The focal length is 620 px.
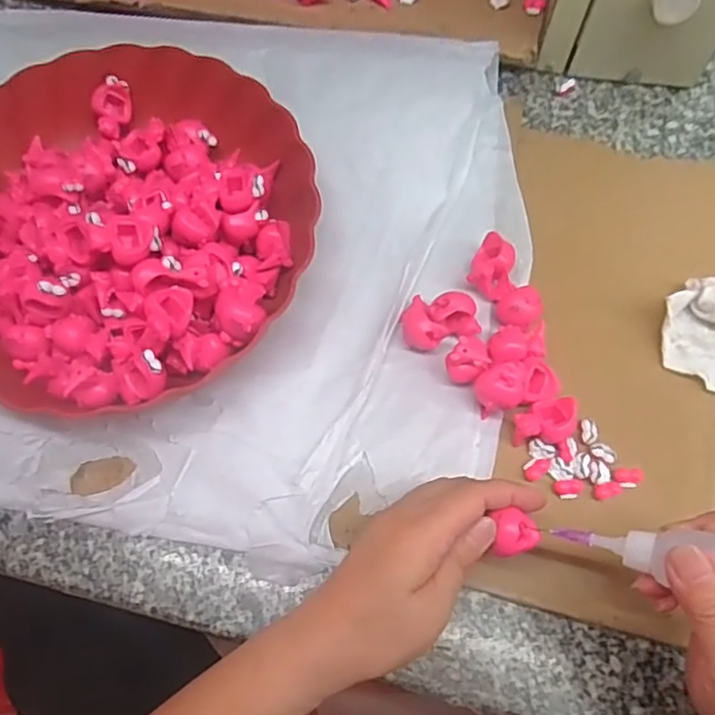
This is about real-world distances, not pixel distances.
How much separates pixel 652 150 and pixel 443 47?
0.515 feet

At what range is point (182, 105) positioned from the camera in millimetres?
425

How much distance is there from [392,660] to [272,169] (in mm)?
298

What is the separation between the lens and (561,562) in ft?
1.09

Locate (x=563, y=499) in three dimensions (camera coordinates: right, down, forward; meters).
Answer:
(0.113, 0.080, 0.346)

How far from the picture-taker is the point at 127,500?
33.6cm

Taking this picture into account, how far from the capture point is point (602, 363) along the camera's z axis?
0.38 m

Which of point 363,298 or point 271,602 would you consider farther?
point 363,298

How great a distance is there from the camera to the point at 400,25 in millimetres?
484

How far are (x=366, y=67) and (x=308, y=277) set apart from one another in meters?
0.14

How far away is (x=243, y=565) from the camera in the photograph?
333 mm

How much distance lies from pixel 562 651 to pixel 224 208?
30.9 cm

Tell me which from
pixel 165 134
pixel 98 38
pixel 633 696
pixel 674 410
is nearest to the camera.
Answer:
pixel 633 696

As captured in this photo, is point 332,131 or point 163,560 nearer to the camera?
point 163,560

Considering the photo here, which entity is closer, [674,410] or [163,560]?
[163,560]

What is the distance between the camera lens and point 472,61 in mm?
435

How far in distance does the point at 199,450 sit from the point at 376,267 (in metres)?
0.16

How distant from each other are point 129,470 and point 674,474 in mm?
311

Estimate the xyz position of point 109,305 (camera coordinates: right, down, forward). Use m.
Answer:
(-0.140, -0.028, 0.348)

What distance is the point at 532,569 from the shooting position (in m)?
0.33

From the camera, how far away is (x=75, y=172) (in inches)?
15.07

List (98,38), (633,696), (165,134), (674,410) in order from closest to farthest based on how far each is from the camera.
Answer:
(633,696), (674,410), (165,134), (98,38)

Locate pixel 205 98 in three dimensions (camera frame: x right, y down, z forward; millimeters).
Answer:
(-99, -163, 420)
